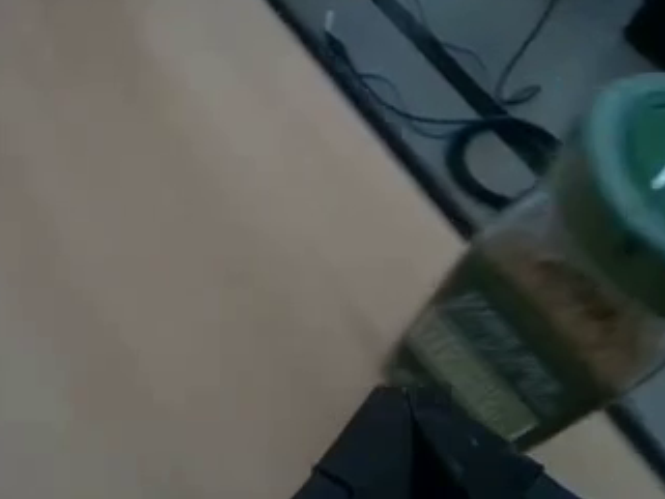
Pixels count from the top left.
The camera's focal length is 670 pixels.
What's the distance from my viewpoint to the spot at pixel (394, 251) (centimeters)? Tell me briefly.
The spot at pixel (394, 251) is at a depth of 22.5 centimeters.
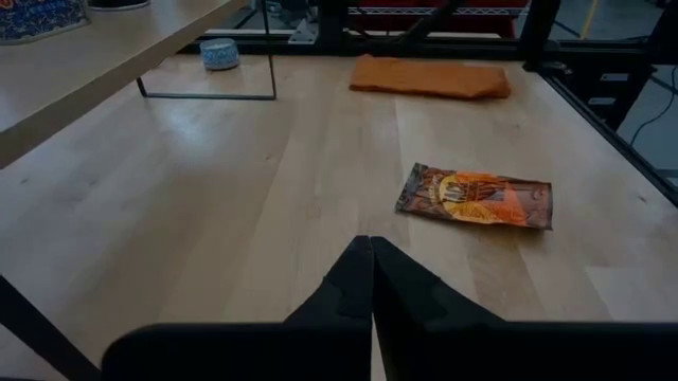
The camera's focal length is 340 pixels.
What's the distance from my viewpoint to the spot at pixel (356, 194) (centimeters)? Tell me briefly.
The spot at pixel (356, 194) is at a depth of 32.4 centimeters.
